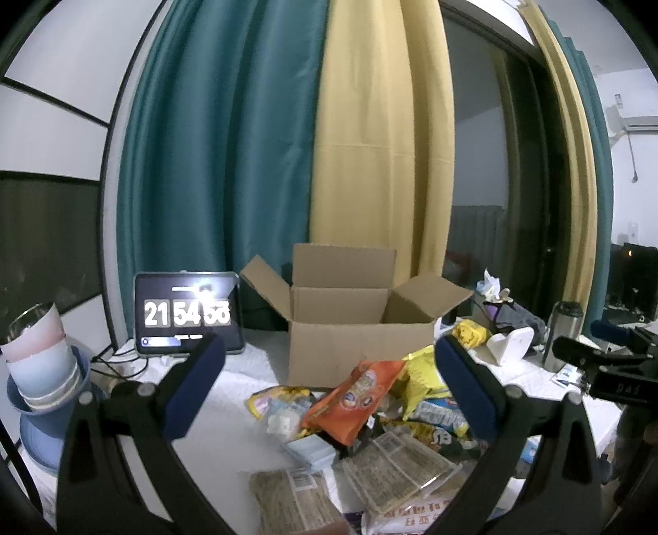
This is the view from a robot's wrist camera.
depth order pixel 361,176 vs pixel 420,347 - farther	Pixel 361,176.
pixel 250,164 observed depth	49.2 cm.
pixel 357,161 camera distance	56.1 cm.
